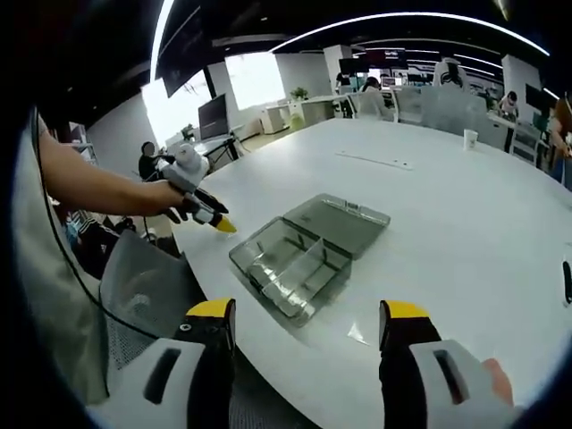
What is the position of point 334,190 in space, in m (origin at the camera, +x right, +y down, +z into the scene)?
(0.086, -0.066, 0.454)

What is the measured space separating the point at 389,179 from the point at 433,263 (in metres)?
0.273

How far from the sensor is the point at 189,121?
10.270 ft

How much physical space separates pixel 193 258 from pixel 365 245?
356 millimetres

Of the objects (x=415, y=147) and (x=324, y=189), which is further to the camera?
(x=415, y=147)

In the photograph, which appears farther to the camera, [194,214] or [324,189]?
[324,189]

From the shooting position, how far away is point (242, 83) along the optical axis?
3.590m

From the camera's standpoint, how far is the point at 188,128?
2410 mm

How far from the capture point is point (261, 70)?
365.8 cm

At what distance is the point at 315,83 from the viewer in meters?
4.560

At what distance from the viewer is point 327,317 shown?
0.220m

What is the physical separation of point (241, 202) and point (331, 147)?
43.0cm

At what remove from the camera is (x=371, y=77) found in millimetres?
1794

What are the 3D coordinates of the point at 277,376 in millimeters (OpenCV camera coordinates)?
(-27, 193, 166)

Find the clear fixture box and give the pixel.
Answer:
(295,264)

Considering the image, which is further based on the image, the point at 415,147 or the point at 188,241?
the point at 415,147

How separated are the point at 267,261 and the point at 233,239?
11.4 centimetres

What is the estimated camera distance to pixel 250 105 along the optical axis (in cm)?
397.1
